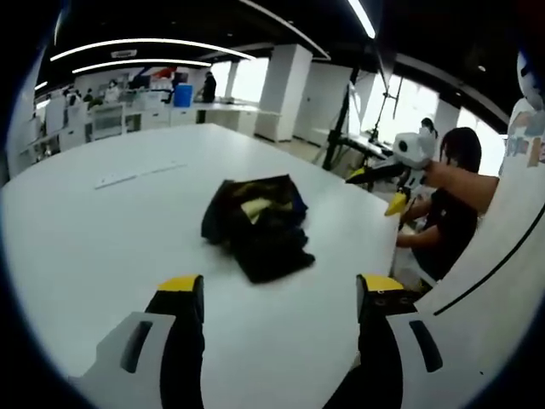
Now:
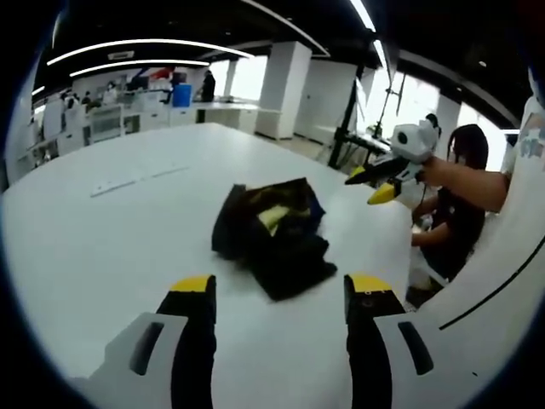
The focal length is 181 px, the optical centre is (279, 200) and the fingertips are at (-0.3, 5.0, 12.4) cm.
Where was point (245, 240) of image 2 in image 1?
[229, 227]
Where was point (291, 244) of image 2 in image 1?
[273, 234]
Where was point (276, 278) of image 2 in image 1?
[257, 264]
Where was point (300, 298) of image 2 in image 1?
[278, 283]
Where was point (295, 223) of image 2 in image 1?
[276, 215]
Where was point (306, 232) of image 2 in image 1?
[288, 225]
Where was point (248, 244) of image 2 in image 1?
[231, 230]
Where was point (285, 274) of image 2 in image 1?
[265, 260]
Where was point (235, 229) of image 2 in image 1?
[220, 218]
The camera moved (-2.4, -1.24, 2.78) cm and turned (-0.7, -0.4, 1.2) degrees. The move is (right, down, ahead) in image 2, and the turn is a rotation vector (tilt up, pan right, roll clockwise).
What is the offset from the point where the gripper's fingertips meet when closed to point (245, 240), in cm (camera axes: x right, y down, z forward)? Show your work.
In image 1: (229, 227)
Lens distortion: small
Without the rotation = (229, 227) rotated by (0.7, 0.4, -1.2) degrees = (231, 226)
Parallax in x = 231 − 245 = -14 px
Pixels from centre = 231 − 279 = -48 px
Depth = (focal length × move right − pixels from centre × move ahead) ÷ parallax = (181 × (-2.4) − (-48) × 2.78) ÷ (-14) = (-434.4 − (-133.44)) ÷ (-14) = -300.96 ÷ (-14) = 21.5 cm
Right of the camera ≈ -4.1 cm
Down from the camera ≈ 4.9 cm
From the fingertips = (right, down, depth) − fingertips = (-4.1, 4.9, 21.5) − (-0.3, 5.0, 12.4) = (-3.8, -0.1, 9.1) cm
If I closed now, would that point be between the fingertips? no
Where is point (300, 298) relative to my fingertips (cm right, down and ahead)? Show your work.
In image 1: (278, 283)
Lens distortion: too large to triangulate
Depth by eye ≈ 20.4 cm
Right of the camera ≈ 2.6 cm
Down from the camera ≈ 12.4 cm
From the fingertips = (right, down, depth) − fingertips = (2.6, 12.4, 20.4) − (-0.3, 5.0, 12.4) = (2.9, 7.4, 8.0) cm
If I closed now, would that point be between the fingertips? no
